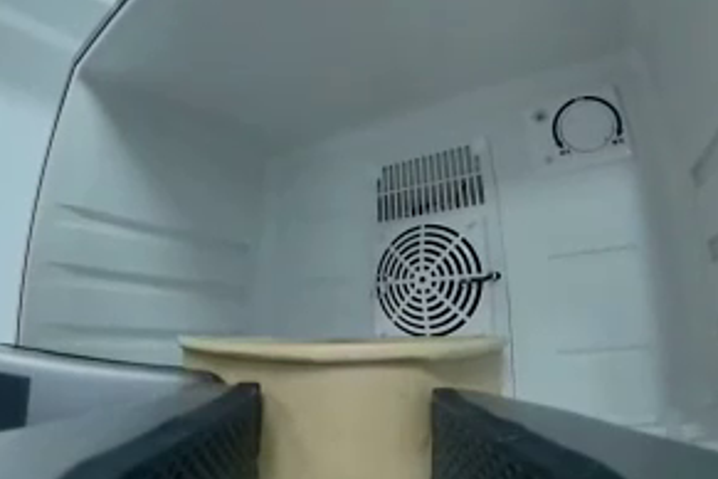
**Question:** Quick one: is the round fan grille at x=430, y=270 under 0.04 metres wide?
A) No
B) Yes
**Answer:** A

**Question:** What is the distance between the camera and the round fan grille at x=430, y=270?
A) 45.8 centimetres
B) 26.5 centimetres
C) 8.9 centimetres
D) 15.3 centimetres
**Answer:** B

